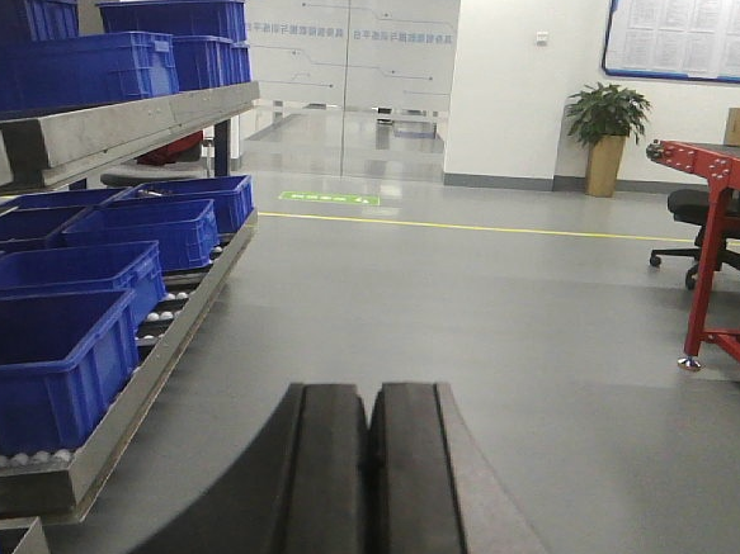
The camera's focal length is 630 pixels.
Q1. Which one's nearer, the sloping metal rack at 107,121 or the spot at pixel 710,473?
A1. sloping metal rack at 107,121

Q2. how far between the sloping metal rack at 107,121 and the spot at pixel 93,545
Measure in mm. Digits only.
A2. 898

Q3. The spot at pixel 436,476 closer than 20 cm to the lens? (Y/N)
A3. Y

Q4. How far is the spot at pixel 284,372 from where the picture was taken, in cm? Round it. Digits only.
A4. 212

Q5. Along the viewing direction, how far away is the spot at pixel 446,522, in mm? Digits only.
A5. 84

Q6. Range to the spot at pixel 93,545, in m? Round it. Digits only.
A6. 1.35

